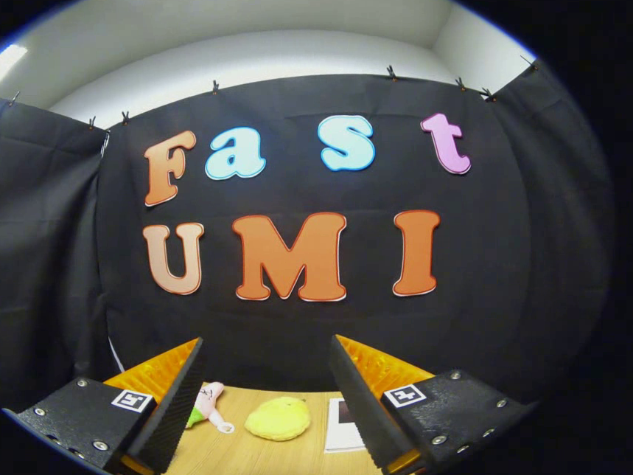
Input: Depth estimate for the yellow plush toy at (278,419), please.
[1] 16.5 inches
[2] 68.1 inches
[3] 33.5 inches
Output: [1] 16.5 inches
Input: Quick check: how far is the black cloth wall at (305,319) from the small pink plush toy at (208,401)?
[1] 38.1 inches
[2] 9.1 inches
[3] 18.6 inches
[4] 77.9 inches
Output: [3] 18.6 inches
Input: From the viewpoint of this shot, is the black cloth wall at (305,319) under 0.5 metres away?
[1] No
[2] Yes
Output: [1] No
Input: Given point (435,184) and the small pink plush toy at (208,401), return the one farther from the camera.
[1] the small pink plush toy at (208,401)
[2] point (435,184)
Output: [2] point (435,184)
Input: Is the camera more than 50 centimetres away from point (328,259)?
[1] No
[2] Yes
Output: [2] Yes
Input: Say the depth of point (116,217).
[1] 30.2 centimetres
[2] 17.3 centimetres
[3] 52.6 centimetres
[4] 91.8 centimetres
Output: [4] 91.8 centimetres
